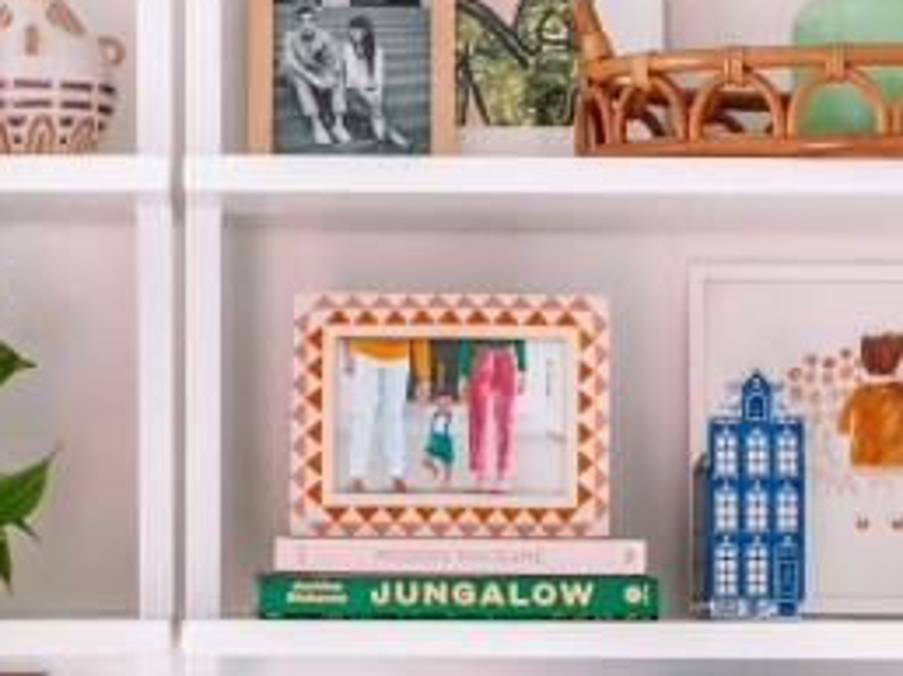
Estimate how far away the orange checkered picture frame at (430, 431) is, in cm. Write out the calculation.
Endpoints: (290, 415), (610, 415)
Physical size: about 24.9 cm
Apparent size = 610 - 290 = 320 px
Focal length: about 3160 px
Distance = focal length * physical size / apparent size = 3160 * 24.9 / 320 = 245.9 cm
